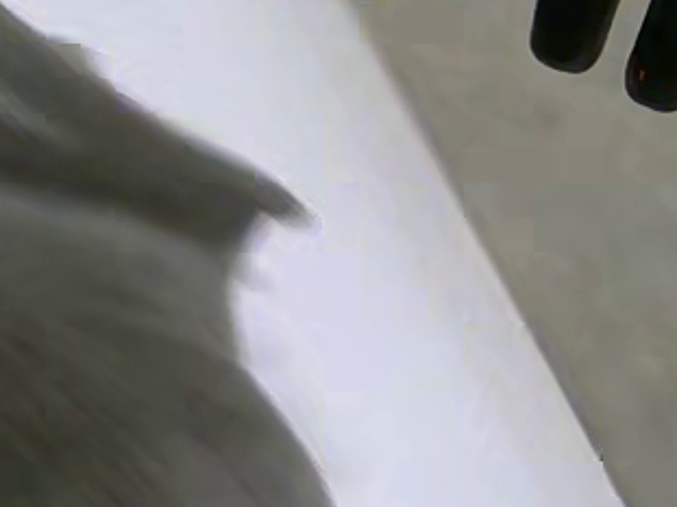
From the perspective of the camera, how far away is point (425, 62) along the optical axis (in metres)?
0.812

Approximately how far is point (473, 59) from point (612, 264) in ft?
0.765

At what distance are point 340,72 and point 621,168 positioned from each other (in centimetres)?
23.9

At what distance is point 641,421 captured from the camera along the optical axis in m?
0.634

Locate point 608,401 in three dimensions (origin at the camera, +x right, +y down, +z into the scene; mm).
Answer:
(204, 112, 651)

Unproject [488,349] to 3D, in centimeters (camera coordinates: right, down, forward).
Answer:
(9.3, 5.9, 53.3)

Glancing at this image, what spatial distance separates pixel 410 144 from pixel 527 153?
12.8 centimetres

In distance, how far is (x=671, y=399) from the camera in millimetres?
625

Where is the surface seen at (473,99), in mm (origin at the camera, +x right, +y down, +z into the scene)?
(120, -138, 774)

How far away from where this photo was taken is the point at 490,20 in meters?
0.781

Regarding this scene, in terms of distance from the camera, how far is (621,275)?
664 mm

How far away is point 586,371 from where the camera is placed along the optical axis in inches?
26.16

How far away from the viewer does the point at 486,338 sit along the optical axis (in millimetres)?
543

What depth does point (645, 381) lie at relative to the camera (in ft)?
2.096

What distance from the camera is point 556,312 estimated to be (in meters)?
0.688
